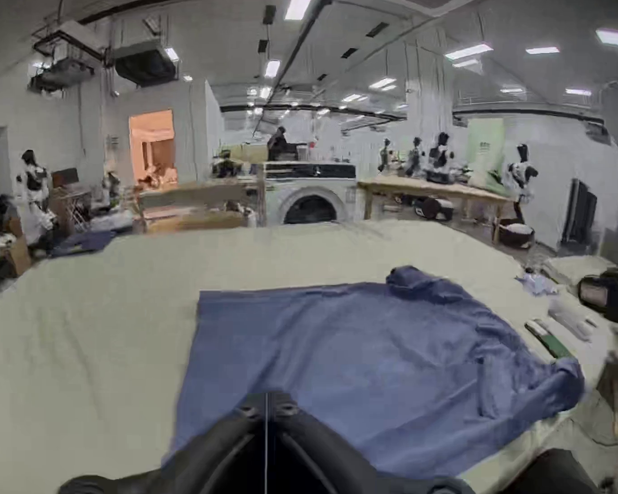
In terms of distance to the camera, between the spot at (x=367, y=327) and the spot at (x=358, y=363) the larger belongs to the spot at (x=367, y=327).
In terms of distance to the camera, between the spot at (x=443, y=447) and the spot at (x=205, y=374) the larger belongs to the spot at (x=205, y=374).
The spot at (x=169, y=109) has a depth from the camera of 498.5 centimeters.
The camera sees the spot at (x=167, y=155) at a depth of 545.2 centimeters.
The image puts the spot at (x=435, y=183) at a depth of 223.7 centimeters.
